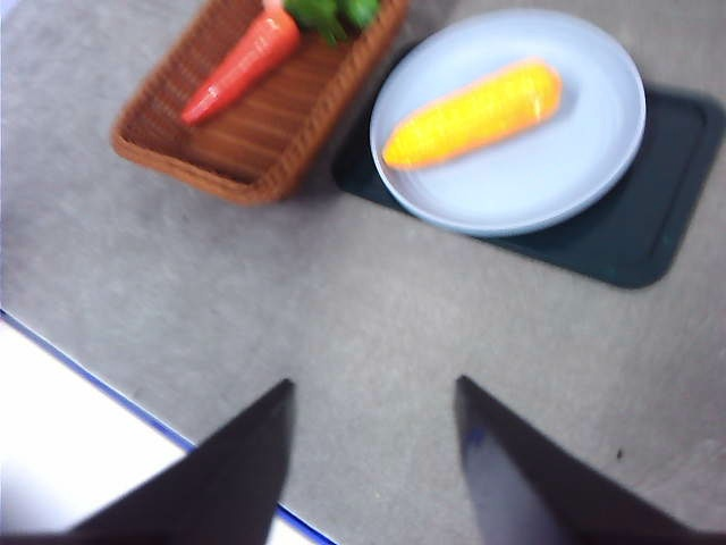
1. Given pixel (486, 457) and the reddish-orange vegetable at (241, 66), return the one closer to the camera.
pixel (486, 457)
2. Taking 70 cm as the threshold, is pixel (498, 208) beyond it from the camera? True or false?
False.
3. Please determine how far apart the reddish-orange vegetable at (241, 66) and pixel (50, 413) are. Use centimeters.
33.4
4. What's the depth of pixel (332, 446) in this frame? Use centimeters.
34.3
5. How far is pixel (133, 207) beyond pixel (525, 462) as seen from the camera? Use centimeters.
40.1
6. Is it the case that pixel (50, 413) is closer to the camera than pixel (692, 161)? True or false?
False.
